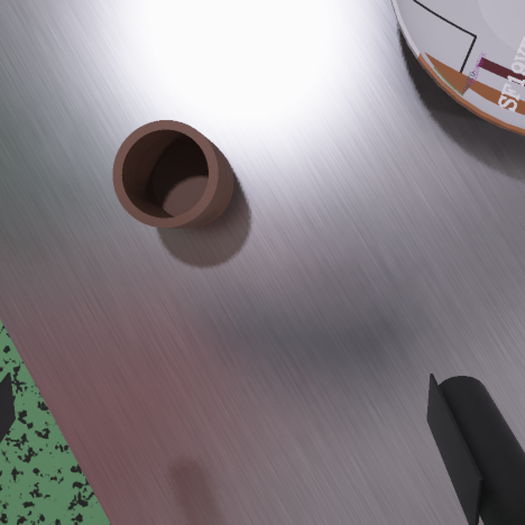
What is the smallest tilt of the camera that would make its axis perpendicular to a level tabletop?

around 7 degrees

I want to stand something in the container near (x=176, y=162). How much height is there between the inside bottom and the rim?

around 3.5 cm

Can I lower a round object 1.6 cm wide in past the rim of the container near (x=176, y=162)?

yes

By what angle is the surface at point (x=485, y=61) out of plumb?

around 62 degrees

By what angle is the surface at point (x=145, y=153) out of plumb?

around 1 degree

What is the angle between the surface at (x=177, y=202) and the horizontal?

around 0 degrees

